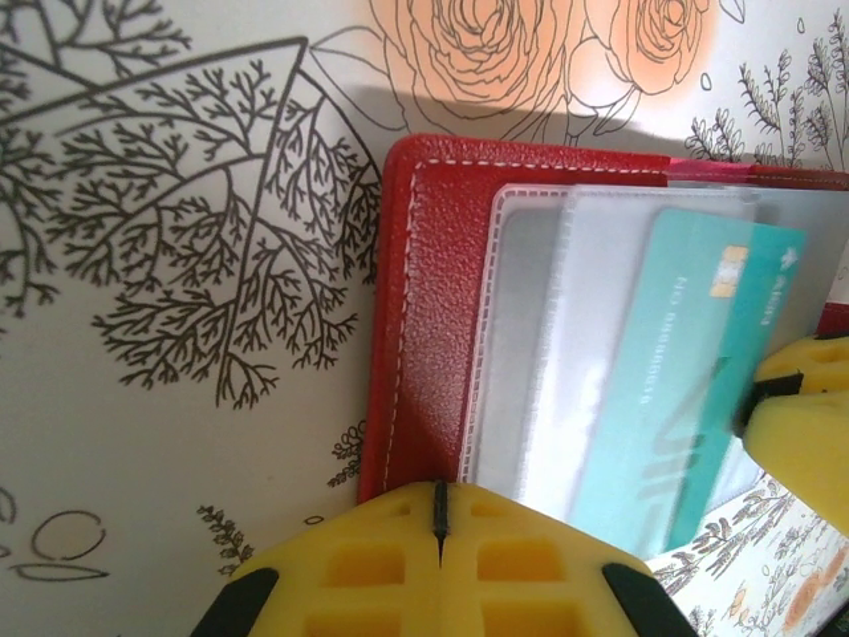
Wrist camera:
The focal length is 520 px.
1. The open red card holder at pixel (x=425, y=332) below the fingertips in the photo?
No.
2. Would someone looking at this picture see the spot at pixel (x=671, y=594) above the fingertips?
No.
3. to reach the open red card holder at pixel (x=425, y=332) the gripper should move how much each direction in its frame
Left by 2 mm, up by 37 mm, back by 1 mm.
